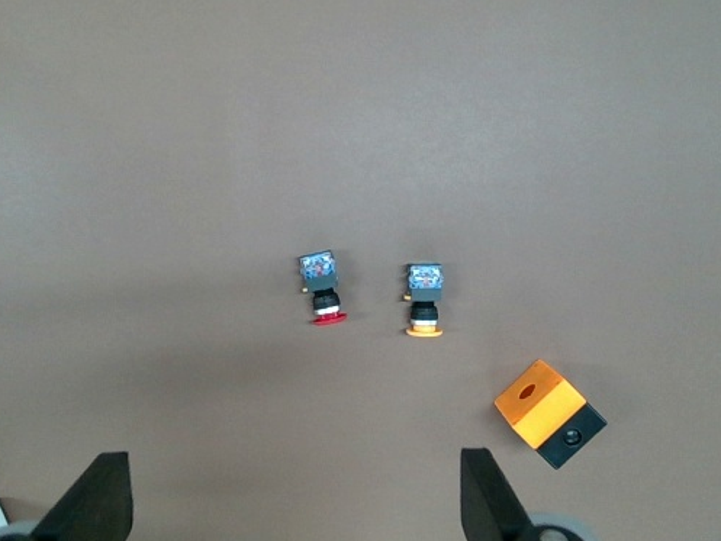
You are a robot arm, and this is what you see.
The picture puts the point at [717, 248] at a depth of 25 in.
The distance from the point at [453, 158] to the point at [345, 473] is 15 in.
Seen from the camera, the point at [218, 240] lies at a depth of 24 in.
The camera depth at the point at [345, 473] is 26 in.
